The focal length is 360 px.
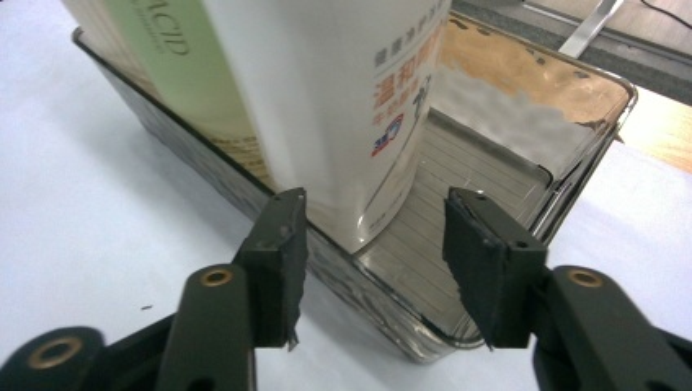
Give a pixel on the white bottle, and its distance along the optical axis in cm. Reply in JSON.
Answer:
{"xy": [327, 98], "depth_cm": 10.0}

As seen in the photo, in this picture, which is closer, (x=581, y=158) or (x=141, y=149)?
(x=581, y=158)

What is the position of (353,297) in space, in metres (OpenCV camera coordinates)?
(0.004, 0.049, 0.168)

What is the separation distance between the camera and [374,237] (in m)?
0.205

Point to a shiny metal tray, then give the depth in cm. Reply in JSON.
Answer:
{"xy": [523, 123], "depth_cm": 21.9}

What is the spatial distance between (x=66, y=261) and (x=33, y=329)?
39mm

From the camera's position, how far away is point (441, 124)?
0.830 feet

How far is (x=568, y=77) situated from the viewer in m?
0.183

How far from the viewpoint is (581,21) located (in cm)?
130.4

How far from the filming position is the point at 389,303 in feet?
0.414

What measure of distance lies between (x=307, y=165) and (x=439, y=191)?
0.125 meters

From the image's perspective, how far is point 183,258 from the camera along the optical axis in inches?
8.24

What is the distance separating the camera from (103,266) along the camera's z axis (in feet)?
0.684

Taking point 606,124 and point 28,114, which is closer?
point 606,124

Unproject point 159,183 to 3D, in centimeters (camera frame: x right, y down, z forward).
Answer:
(-12.5, -0.8, 23.8)

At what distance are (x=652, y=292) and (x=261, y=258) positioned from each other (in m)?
0.220

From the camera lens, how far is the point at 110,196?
0.234 m

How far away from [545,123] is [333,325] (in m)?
0.169
